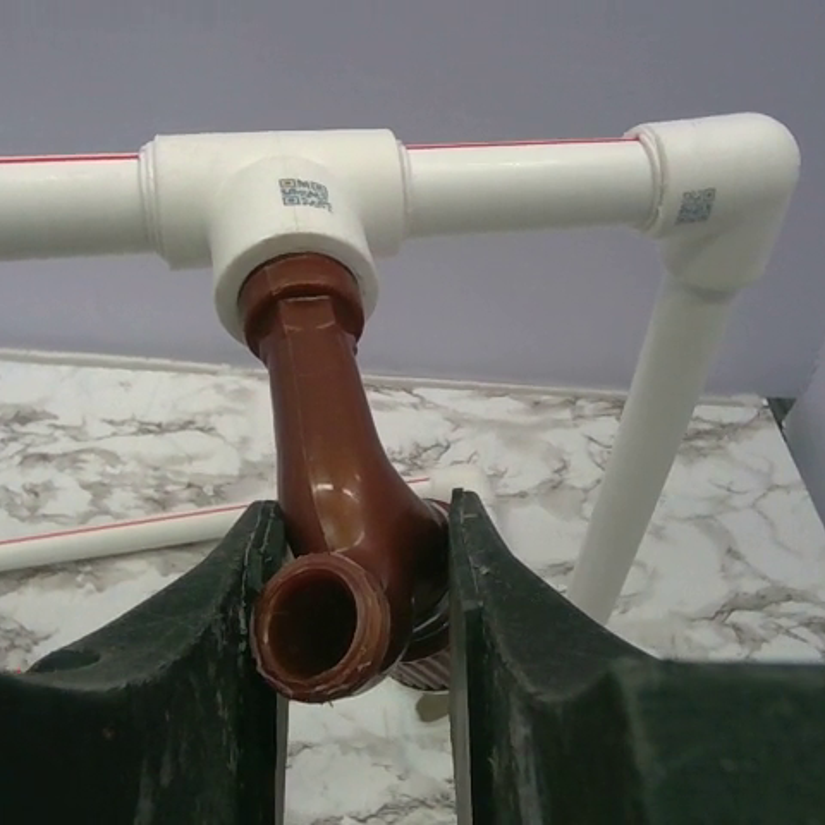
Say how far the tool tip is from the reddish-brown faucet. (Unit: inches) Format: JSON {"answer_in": 2.3}
